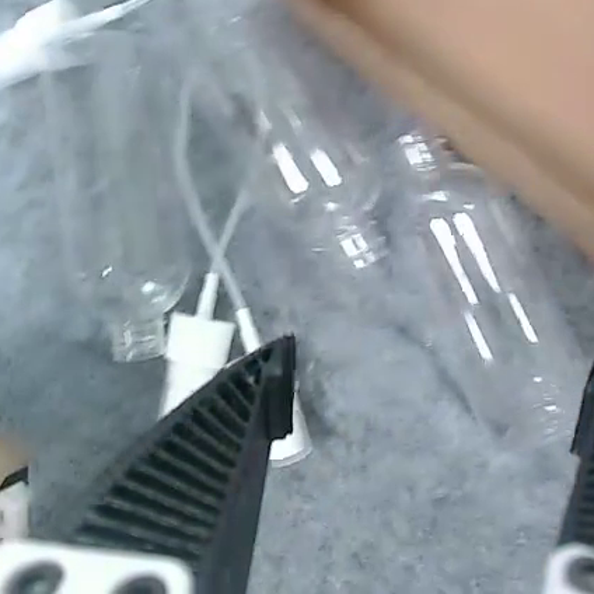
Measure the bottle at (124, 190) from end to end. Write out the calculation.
True size ≈ 12.9 cm
Edge pixels: (103, 33), (148, 357)
Apparent size = √((148 − 103)² + (357 − 33)²) = 327 px
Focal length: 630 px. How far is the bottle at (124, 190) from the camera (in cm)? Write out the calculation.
Depth = focal length × true size ÷ apparent size = 630 × 12.9 ÷ 327 = 24.9 cm
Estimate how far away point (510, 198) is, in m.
0.24
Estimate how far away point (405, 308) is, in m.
0.24
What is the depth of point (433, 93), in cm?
20.1
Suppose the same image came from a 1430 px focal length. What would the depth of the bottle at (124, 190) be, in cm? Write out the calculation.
Depth = focal length × true size ÷ apparent size = 1430 × 12.9 ÷ 327 = 56.4 cm
